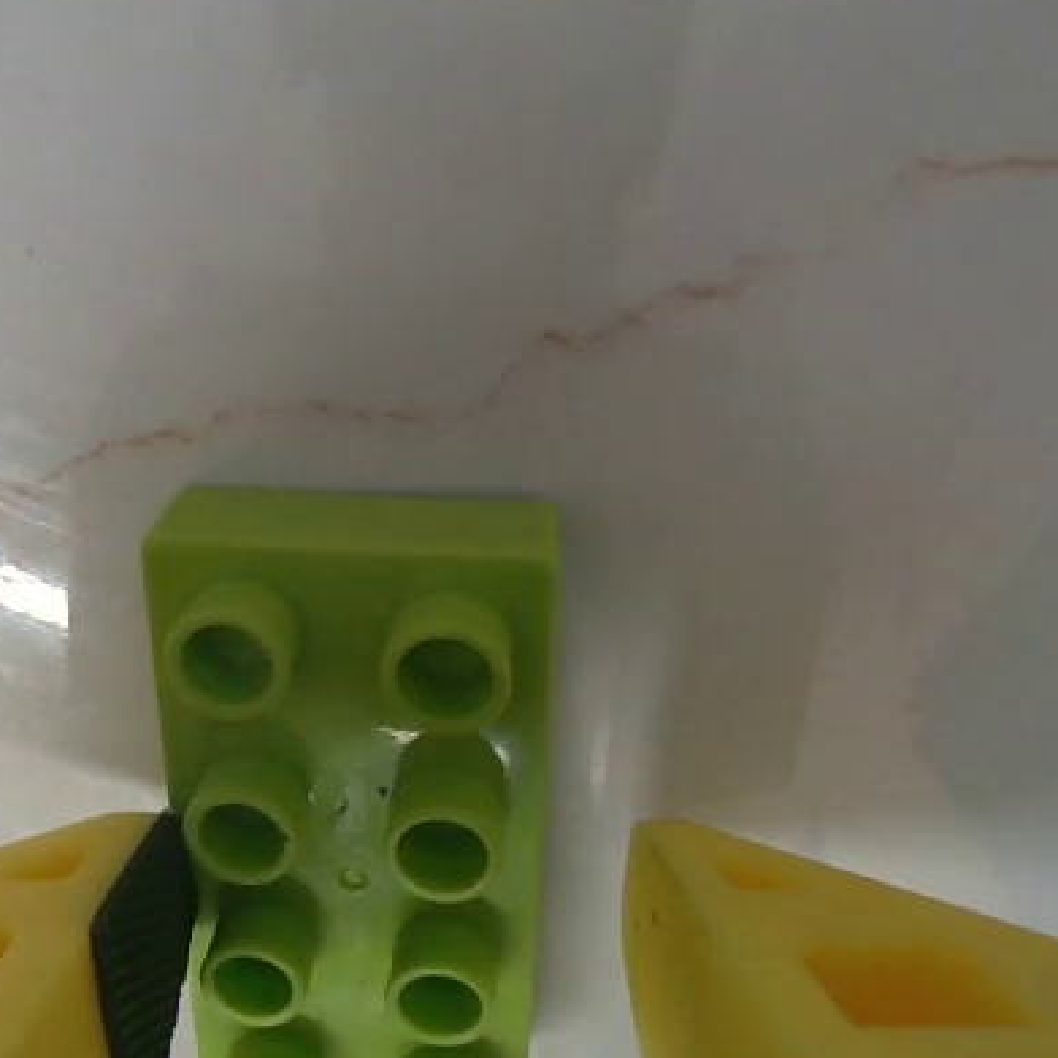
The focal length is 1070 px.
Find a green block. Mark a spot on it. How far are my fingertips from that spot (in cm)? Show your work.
Where the fingertips would meet: at (402, 862), depth: about 9.4 cm
Green block: at (353, 645), depth: about 8.1 cm
Forward = object depth - fingertip depth = 8.1 - 9.4 = -1.3 cm
Right of the fingertips: about -0.4 cm
Down from the fingertips: about -2.1 cm
Straight-line distance = sqrt(forward^2 + right^2 + down^2) = sqrt((-1.3)^2 + (-0.4)^2 + (-2.1)^2) = 2.5 cm
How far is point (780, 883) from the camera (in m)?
0.077
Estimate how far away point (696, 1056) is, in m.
0.074
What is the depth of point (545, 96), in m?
0.076
